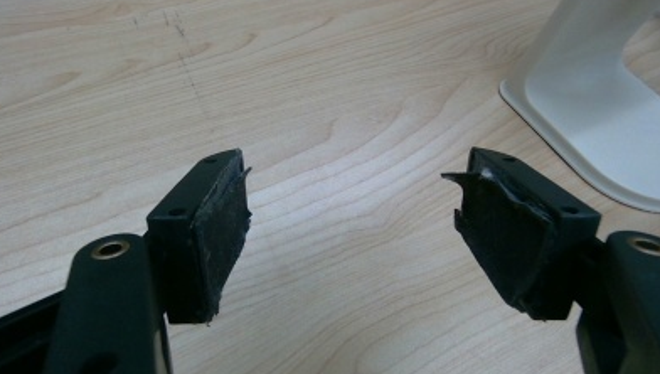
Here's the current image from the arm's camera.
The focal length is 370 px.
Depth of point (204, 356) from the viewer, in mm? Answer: 149
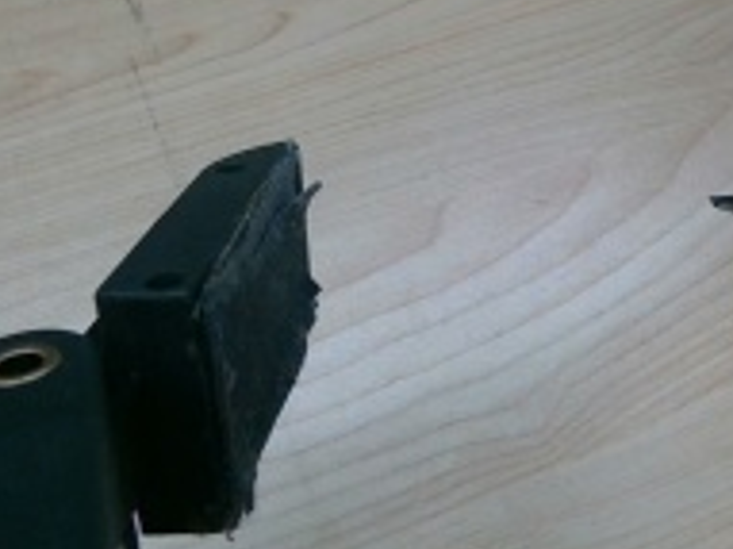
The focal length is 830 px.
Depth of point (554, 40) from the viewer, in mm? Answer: 286
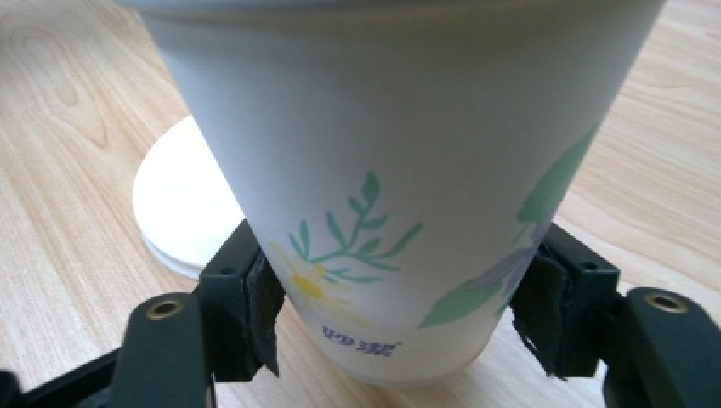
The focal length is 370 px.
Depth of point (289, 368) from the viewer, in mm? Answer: 117
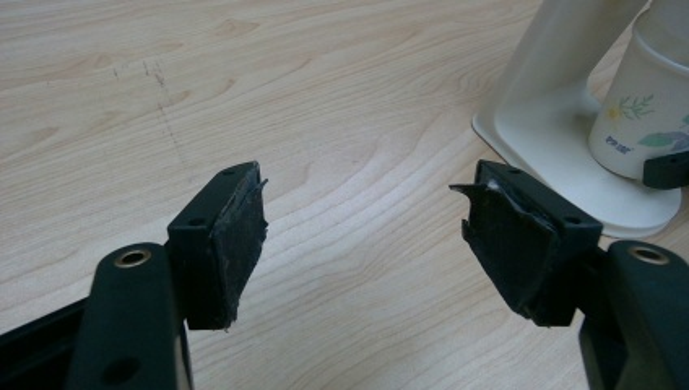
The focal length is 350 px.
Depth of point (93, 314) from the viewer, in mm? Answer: 58
